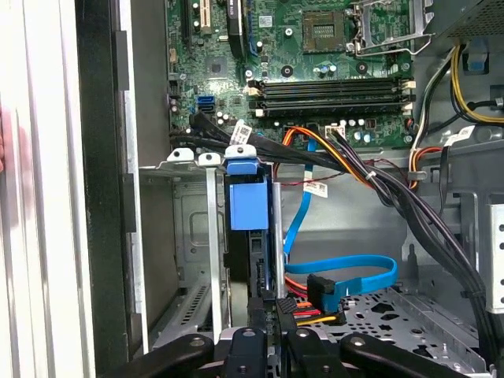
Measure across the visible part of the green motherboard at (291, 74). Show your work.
True span ≈ 24.4 cm
Edge pixels: (169, 74), (411, 74)
Span in the image = 411 - 169 = 242 px
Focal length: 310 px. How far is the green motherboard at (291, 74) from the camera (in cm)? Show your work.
Distance = focal length × true span / span in the image = 310 × 24.4 / 242 = 31.3 cm
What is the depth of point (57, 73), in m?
0.340
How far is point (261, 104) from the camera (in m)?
0.302
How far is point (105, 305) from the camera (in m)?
0.164
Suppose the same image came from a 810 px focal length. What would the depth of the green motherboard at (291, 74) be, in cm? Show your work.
Distance = focal length × true span / span in the image = 810 × 24.4 / 242 = 81.7 cm
